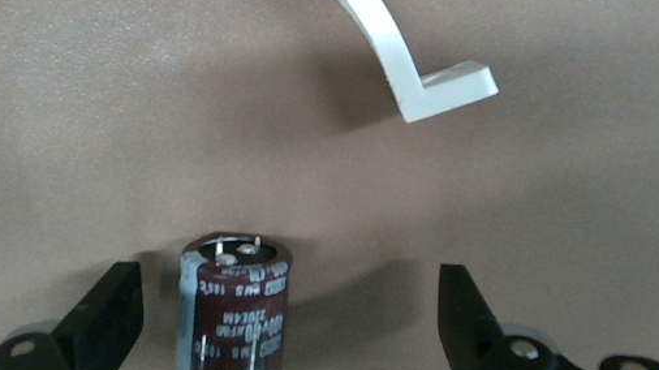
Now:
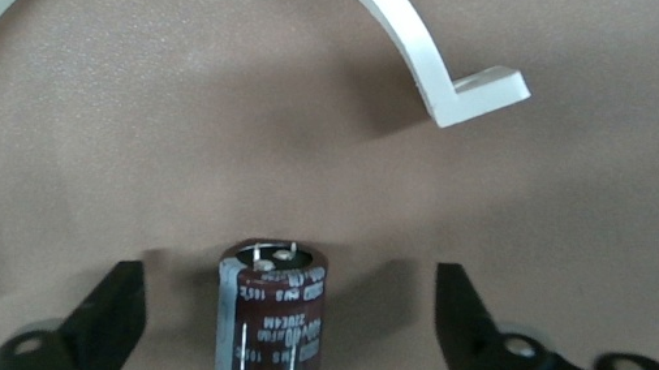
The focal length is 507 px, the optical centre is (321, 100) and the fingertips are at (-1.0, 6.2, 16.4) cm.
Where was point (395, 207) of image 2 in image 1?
[363, 202]
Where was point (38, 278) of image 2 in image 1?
out of view
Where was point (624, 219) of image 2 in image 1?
[592, 217]
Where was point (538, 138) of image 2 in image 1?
[508, 135]
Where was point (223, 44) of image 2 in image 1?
[190, 34]
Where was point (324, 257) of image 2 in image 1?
[289, 252]
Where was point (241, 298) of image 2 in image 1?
[200, 293]
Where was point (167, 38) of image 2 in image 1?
[132, 26]
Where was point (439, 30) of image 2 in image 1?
[410, 24]
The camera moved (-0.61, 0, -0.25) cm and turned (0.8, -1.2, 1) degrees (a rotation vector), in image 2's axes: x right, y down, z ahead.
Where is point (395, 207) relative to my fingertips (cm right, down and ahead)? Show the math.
Match in image 1: (363, 202)
Lens distortion: small
Without the rotation = (363, 202) rotated by (-0.8, 1.2, -1) degrees = (376, 209)
Disparity in x = 376 − 395 = -19 px
Pixels from centre = 376 − 321 = 55 px
Depth = (focal length × move right − pixels from centre × move ahead) ÷ disparity = (507 × (-0.61) − 55 × (-0.25)) ÷ (-19) = (-309.27 − (-13.75)) ÷ (-19) = -295.52 ÷ (-19) = 15.6 cm
Right of the camera = (x − centre x) × depth ÷ focal length = (395 − 321) × 15.6 ÷ 507 = 2.3 cm
Down from the camera = (y − centre y) × depth ÷ focal length = (207 − 100) × 15.6 ÷ 507 = 3.3 cm
From the fingertips = (right, down, depth) − fingertips = (2.3, 3.3, 15.6) − (-1.0, 6.2, 16.4) = (3.3, -2.9, -0.8) cm
Between the fingers? no
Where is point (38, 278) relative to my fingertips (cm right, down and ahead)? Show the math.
Match in image 1: out of view, so can't triangulate
Depth ≈ 15.4 cm
Right of the camera = (x − centre x) × depth ÷ focal length = (38 − 321) × 15.4 ÷ 507 = -8.6 cm
Down from the camera = (y − centre y) × depth ÷ focal length = (278 − 100) × 15.4 ÷ 507 = 5.4 cm
From the fingertips = (right, down, depth) − fingertips = (-8.6, 5.4, 15.4) − (-1.0, 6.2, 16.4) = (-7.6, -0.8, -1.0) cm
Between the fingers? no
